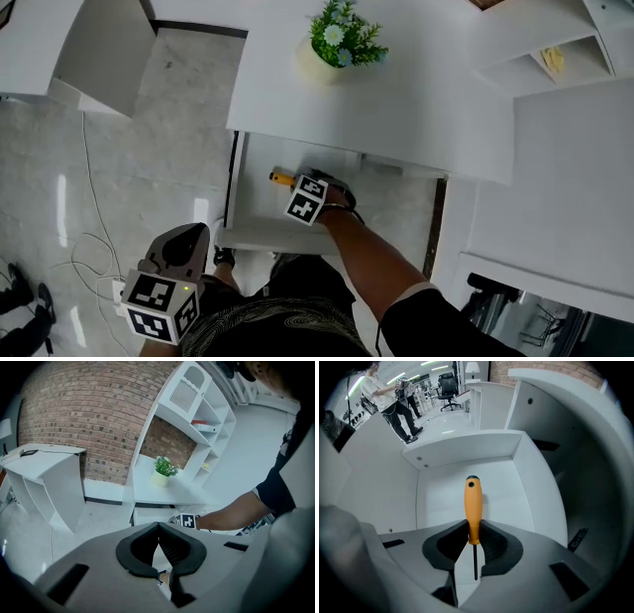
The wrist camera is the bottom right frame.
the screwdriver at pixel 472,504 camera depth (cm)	10.3
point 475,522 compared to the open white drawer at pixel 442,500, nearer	point 475,522
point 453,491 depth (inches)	7.1
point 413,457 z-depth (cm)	15.2
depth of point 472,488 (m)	0.108
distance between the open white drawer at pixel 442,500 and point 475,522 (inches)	4.3
